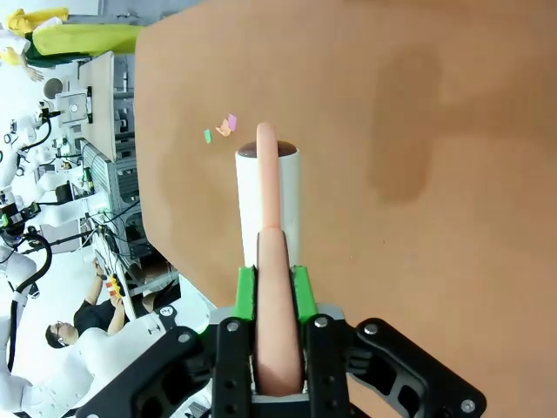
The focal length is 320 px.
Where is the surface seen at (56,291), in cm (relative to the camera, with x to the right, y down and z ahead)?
(-254.0, 86.1, 289.9)

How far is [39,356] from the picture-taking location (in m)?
2.384

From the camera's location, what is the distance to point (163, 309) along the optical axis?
0.820 meters

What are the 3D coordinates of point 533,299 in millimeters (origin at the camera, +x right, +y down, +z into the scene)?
(214, 70, 198)

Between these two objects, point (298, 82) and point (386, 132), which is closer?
point (386, 132)

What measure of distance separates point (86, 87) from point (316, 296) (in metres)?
2.343

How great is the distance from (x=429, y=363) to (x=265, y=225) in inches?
4.51

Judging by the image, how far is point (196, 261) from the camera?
65.3 centimetres

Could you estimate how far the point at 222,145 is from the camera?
491mm

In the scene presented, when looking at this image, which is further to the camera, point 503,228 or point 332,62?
point 332,62

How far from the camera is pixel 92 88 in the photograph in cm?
173.3

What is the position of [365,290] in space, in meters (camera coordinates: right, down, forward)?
(0.096, 0.083, 0.336)

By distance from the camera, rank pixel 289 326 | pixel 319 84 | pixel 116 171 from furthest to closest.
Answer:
pixel 116 171
pixel 319 84
pixel 289 326

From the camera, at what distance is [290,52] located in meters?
0.347

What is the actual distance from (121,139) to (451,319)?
190.4 centimetres

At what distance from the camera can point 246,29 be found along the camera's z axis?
393mm

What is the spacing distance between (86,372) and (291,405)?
836mm

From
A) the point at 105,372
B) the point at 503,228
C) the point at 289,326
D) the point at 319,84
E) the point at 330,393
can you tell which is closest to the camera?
the point at 330,393

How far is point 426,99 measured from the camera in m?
0.241

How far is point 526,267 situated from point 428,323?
0.117 metres

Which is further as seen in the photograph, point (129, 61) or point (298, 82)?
point (129, 61)

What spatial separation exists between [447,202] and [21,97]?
189.20 inches

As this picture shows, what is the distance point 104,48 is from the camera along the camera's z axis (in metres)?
1.839
